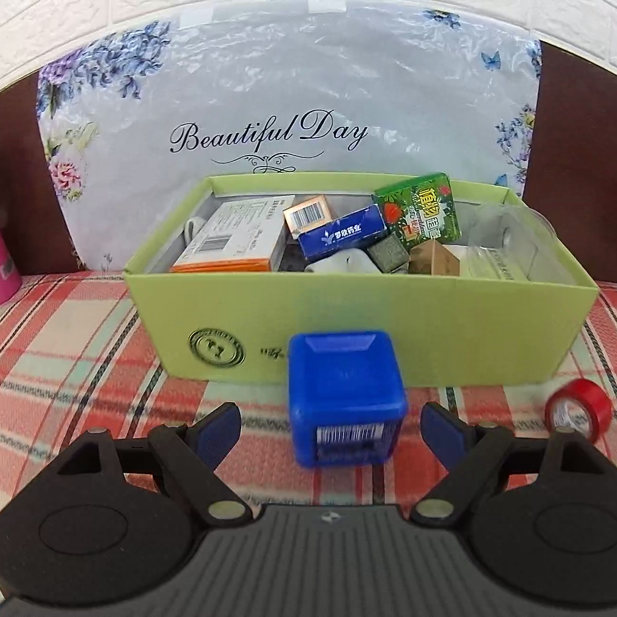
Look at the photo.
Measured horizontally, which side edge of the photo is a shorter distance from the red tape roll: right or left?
Right.
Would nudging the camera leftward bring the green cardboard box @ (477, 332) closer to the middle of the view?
No.
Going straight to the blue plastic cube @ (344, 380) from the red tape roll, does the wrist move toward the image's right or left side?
Left.
